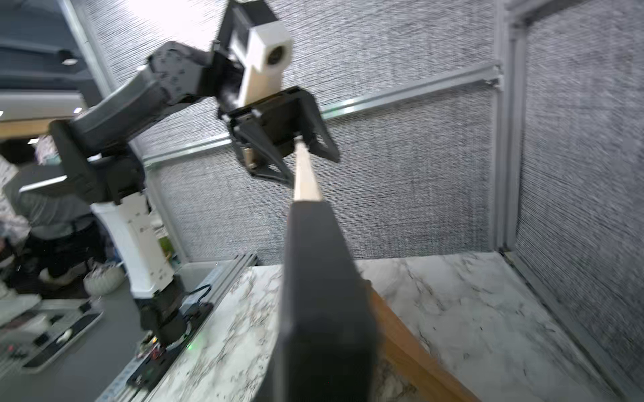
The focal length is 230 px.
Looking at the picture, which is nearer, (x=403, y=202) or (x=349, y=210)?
(x=403, y=202)

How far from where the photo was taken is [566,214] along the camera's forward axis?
38.4cm

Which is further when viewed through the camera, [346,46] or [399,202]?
[399,202]

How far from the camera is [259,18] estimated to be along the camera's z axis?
16.7 cm

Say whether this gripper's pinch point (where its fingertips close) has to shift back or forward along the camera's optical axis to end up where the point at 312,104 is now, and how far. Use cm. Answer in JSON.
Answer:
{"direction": "forward", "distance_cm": 14.5}

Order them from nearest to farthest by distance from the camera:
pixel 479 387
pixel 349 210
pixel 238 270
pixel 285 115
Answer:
pixel 285 115, pixel 479 387, pixel 349 210, pixel 238 270

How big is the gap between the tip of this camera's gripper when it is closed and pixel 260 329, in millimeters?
486

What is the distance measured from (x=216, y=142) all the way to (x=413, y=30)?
57.3 centimetres

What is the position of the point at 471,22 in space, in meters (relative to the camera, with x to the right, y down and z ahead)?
(0.327, -0.334, 0.465)

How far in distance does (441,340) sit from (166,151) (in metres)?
0.85

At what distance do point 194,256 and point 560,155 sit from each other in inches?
42.03

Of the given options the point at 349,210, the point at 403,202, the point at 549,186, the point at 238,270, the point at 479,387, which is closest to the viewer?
the point at 479,387

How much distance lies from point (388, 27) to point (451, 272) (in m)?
0.54

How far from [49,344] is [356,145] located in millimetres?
1015

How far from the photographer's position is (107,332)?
0.63m

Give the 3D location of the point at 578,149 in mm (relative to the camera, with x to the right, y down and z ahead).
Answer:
(412, -65, 349)

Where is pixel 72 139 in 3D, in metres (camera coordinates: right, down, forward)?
(-0.373, -0.080, 0.346)

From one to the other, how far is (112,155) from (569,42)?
30.07 inches

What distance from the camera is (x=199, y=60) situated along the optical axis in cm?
27.3

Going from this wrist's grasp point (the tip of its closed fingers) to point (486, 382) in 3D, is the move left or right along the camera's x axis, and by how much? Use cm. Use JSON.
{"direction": "right", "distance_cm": 24.9}

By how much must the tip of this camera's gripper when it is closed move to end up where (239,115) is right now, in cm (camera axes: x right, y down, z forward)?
(-7.7, -12.7, 13.7)

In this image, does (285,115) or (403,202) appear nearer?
(285,115)

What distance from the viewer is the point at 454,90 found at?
1.668ft

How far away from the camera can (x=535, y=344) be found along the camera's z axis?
0.35 meters

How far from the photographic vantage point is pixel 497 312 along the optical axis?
1.356ft

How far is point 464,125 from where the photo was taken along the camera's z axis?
1.708 ft

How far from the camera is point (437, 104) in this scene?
525 mm
